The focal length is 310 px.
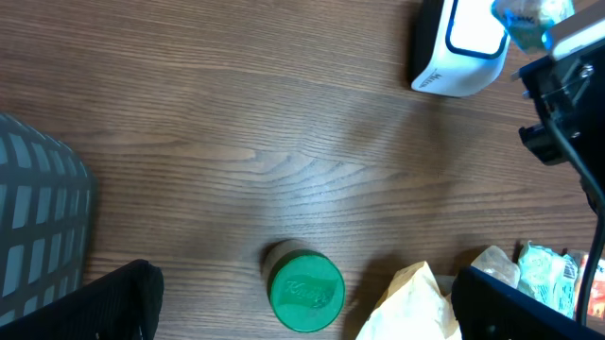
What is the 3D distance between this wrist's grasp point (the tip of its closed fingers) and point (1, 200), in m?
0.161

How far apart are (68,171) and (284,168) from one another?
19.5cm

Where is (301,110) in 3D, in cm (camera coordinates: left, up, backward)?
(0.3, 7.1, -35.7)

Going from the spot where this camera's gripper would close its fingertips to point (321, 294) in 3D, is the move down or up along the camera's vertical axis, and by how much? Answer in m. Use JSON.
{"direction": "down", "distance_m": 0.072}

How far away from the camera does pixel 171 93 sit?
32.9 centimetres

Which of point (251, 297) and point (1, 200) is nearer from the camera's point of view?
point (1, 200)

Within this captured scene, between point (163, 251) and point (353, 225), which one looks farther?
point (353, 225)

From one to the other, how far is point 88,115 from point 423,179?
0.383 meters

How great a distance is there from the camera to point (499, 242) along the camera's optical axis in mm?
397

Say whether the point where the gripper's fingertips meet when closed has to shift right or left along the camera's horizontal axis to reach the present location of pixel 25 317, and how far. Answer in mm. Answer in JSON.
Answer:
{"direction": "left", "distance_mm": 54}

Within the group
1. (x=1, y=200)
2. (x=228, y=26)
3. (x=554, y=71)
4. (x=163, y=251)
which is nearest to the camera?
(x=1, y=200)

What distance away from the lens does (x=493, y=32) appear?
33.1 cm

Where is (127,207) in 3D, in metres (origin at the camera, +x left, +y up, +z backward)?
(0.181, -0.037, -0.312)

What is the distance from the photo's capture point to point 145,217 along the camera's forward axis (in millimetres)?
315

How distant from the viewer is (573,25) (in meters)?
0.184

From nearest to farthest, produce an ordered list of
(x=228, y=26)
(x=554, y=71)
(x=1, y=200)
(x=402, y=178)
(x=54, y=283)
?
1. (x=1, y=200)
2. (x=554, y=71)
3. (x=54, y=283)
4. (x=228, y=26)
5. (x=402, y=178)

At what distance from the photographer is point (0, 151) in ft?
0.506

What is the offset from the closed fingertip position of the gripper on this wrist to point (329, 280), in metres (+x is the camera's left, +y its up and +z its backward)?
(-0.023, -0.061, -0.168)

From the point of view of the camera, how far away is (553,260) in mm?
386

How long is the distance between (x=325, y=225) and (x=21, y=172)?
26.5 centimetres

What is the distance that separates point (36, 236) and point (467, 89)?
42.9 centimetres

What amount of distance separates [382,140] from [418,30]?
0.151m

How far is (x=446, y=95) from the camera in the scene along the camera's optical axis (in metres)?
0.397

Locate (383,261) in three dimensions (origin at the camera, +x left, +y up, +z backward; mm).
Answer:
(-94, -107, -363)

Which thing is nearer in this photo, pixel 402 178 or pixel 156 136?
pixel 156 136

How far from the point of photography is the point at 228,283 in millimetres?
326

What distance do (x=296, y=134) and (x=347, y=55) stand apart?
0.119 m
